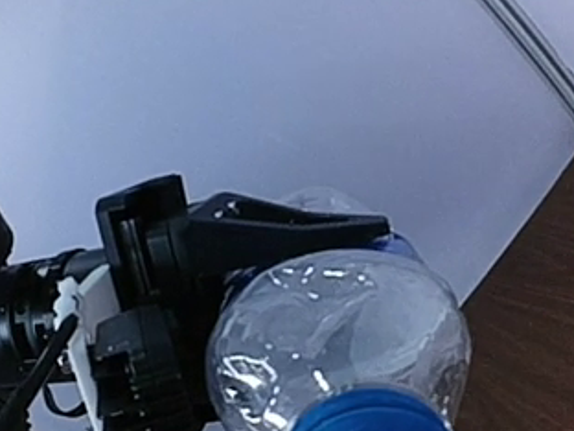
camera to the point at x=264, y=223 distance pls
22.7 centimetres from the camera.

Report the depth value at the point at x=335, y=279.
The camera is 14.2 centimetres from the point at x=335, y=279.

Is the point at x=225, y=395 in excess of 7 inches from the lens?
nope

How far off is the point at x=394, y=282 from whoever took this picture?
About 13.8 centimetres.

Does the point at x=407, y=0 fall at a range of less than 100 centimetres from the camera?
yep

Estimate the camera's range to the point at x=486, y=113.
Its depth is about 81.6 centimetres.

